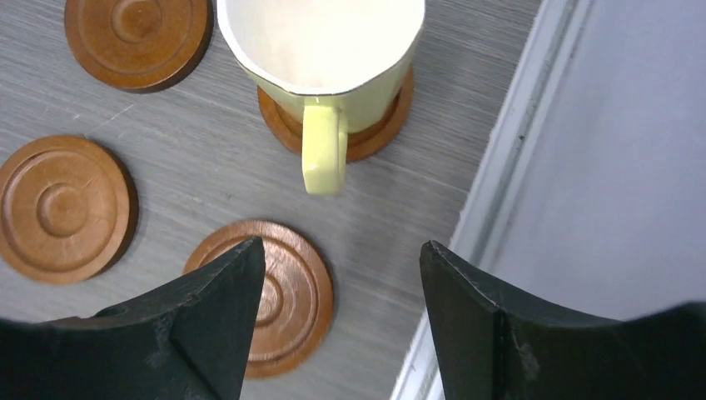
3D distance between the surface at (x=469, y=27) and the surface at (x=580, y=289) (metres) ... 0.198
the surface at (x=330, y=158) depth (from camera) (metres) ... 0.148
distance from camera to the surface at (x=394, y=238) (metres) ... 0.254
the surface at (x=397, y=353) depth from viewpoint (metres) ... 0.251
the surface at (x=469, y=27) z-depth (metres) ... 0.255
